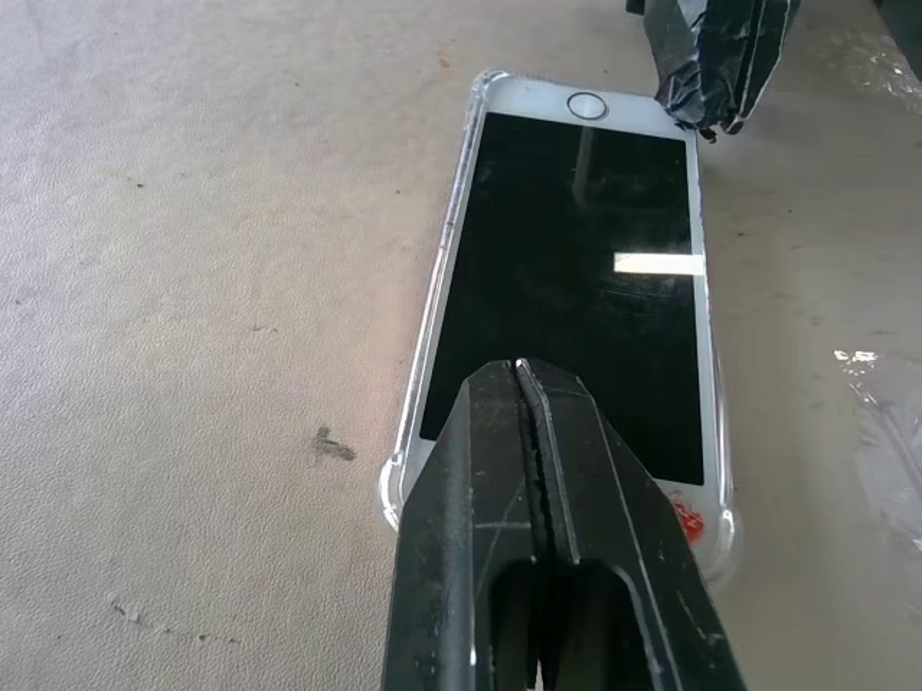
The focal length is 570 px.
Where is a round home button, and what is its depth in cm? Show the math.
Location: (587, 107)
Opposite edges: (568, 105), (605, 105)
Size in the image = 605 - 568 = 37 px
Real size ≈ 1.0 cm
Distance = focal length × real size / size in the image = 570 × 1.0 / 37 = 15.4 cm
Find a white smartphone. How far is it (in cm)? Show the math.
Location: (571, 258)
Opposite edges: (427, 295), (713, 345)
Size in the image = √((713 - 427)² + (345 - 295)²) = 290 px
Real size ≈ 6.2 cm
Distance = focal length × real size / size in the image = 570 × 6.2 / 290 = 12.2 cm
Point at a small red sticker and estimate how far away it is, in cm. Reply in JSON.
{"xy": [696, 524], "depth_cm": 10.1}
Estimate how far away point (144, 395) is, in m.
0.106
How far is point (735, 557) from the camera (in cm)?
10.3
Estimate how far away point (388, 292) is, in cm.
12.4
